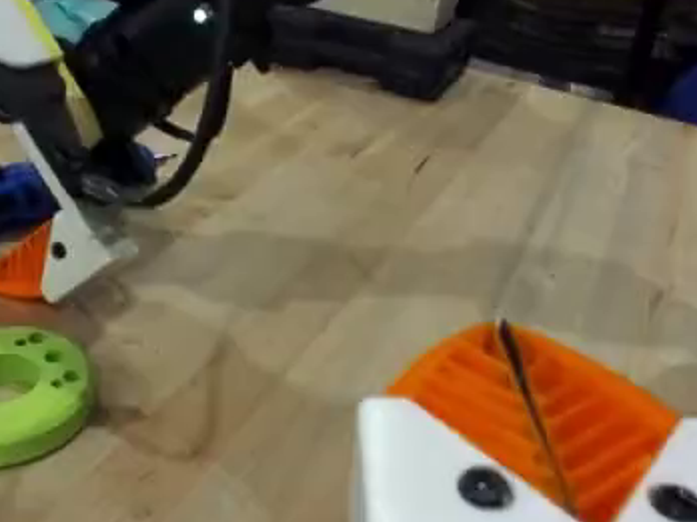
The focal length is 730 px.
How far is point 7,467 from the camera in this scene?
335 mm

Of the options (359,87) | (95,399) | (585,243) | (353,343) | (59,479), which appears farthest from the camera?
(359,87)

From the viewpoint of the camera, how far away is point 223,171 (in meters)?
0.635

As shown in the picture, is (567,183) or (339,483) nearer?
(339,483)

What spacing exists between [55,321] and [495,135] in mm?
521

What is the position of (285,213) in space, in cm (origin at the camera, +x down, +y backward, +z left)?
(-3.8, -58.6, 5.1)

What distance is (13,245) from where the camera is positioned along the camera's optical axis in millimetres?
493

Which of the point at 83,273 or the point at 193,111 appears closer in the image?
the point at 83,273

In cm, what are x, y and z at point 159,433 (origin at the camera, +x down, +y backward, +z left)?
(8.9, -36.7, 9.7)

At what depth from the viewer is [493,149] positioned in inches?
29.93

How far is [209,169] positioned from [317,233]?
0.133m

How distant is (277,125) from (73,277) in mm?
368

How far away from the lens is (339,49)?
2.917ft

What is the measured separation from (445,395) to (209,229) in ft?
1.433

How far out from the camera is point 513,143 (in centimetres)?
78.4

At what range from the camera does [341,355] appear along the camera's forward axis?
44.3 centimetres

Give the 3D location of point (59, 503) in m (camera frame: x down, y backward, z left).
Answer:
(0.110, -0.323, 0.132)

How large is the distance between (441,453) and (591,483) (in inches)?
1.09

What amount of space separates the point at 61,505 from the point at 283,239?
0.897 feet

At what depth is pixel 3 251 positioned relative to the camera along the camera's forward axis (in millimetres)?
485

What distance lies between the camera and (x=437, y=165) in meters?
0.705

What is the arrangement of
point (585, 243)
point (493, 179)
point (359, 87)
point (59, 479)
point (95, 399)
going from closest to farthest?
point (59, 479)
point (95, 399)
point (585, 243)
point (493, 179)
point (359, 87)
